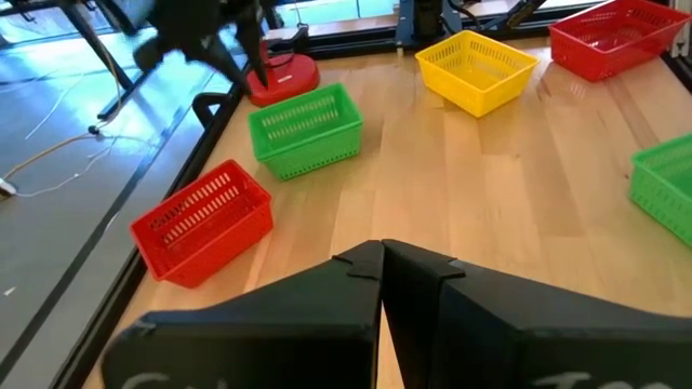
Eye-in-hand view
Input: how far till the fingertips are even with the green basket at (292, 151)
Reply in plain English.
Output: The along-axis distance from the fingertips to the green basket at (292, 151) works out to 38.6cm.
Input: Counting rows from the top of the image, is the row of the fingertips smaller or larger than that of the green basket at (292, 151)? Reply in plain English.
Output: The row number is larger for the fingertips.
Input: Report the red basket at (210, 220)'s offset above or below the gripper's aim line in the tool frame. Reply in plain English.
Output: The up/down move of the end effector in its own frame that lines it up with the red basket at (210, 220) is 14.3cm down.
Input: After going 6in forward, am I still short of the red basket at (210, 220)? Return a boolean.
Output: true
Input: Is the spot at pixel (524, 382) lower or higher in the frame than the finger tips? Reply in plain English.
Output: In the frame, the spot at pixel (524, 382) appears lower than the finger tips.
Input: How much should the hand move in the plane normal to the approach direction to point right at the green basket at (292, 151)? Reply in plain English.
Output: Aligning the claw with the green basket at (292, 151) in the tool frame takes 9.1cm to the left and 5.2cm down.
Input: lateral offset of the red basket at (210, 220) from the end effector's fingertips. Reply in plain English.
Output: In the left-right direction, the red basket at (210, 220) is displaced from the claw by 20.6cm to the left.
